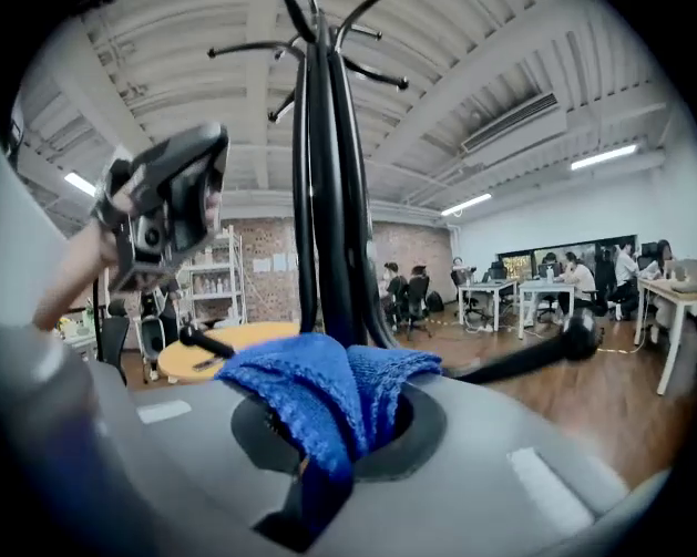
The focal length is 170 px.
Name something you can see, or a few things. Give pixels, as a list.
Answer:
- pole (330, 217)
- blue cloth (325, 394)

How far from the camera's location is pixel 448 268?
5.09m

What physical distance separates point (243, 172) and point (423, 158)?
10.804 feet

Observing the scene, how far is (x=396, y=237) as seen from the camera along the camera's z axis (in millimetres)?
4277

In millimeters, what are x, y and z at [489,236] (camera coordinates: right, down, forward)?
(3942, -1154, 3817)

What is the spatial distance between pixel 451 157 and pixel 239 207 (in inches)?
165.01

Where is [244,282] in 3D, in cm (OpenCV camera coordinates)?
(-198.7, 9.2, 287.6)

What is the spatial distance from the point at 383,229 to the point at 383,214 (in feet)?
1.32

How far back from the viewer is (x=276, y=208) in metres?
3.09

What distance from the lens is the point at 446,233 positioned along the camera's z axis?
203.67 inches

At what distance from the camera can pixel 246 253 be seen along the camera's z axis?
2899 mm

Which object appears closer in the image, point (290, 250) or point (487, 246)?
point (290, 250)

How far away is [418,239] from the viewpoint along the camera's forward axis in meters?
4.59

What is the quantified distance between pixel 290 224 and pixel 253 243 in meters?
0.85

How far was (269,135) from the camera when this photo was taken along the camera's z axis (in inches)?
68.30

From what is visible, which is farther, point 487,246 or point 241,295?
point 487,246

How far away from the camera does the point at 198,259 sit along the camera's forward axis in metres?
2.55

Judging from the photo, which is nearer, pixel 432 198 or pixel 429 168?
pixel 429 168
